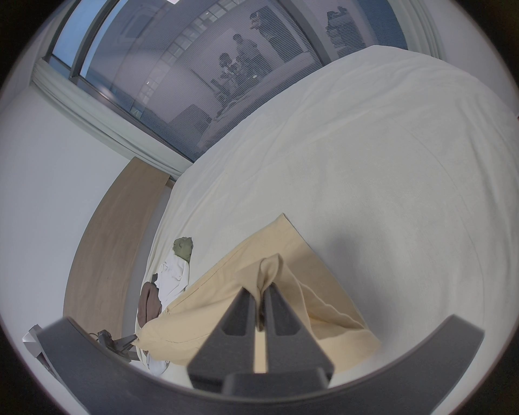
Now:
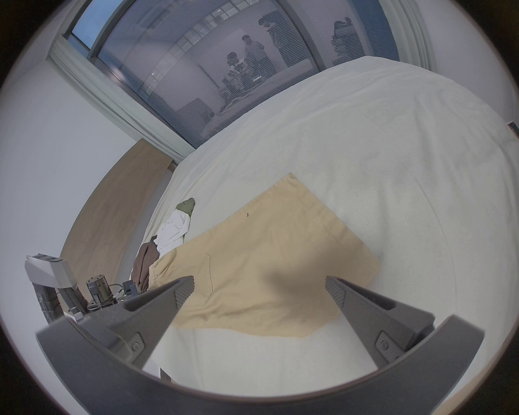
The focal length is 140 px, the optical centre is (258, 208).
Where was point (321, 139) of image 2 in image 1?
[358, 174]
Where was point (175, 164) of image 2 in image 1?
[173, 180]
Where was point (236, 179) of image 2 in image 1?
[237, 225]
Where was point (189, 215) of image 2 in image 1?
[187, 261]
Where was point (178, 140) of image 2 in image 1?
[173, 155]
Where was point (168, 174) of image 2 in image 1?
[166, 192]
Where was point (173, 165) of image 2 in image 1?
[171, 181]
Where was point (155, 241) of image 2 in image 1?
[156, 283]
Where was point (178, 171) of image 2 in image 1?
[175, 193]
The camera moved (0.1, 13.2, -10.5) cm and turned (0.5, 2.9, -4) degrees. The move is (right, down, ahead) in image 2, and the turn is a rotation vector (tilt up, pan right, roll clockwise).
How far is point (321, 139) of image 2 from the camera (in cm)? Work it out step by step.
In image 1: (358, 174)
Lens distortion: too large to triangulate
Depth ≈ 31.5 cm
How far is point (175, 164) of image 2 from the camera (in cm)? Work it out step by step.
In image 1: (173, 180)
Lens distortion: too large to triangulate
Depth ≈ 122.0 cm
